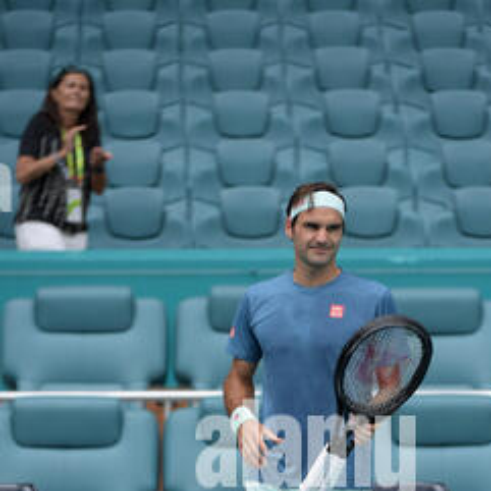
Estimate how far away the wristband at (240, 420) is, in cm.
666.4
